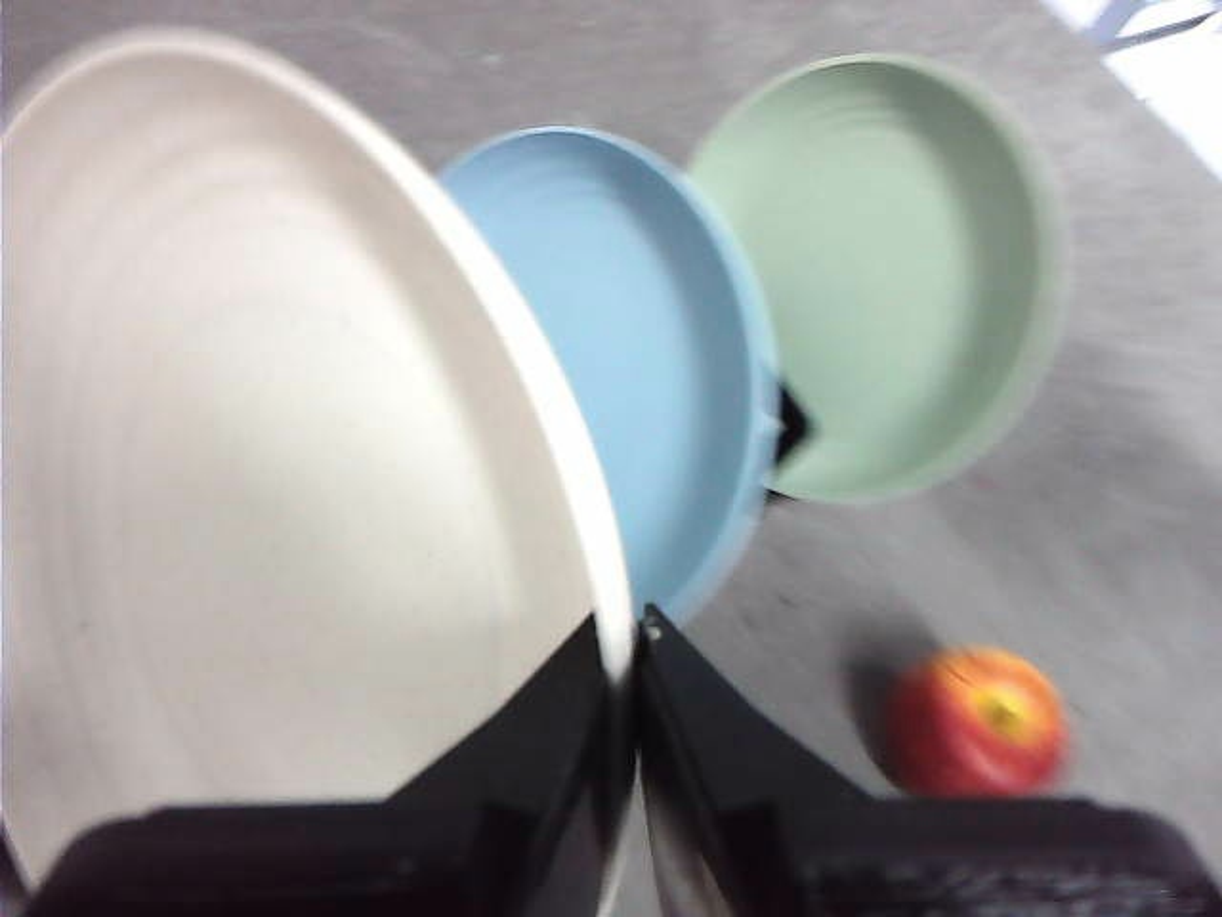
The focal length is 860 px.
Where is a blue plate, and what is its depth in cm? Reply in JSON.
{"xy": [638, 287], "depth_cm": 31.9}
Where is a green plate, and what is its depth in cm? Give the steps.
Pixel: (884, 199)
Opposite edges: (838, 59), (947, 477)
Apparent size = √((947 − 838)² + (477 − 59)²) = 432 px
Real size ≈ 18.8 cm
Depth = focal length × real size / apparent size = 860 × 18.8 / 432 = 37.4 cm
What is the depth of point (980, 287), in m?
0.371
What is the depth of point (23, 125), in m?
0.164
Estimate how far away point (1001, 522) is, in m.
0.495
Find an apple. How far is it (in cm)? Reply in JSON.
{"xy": [974, 715], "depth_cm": 36.3}
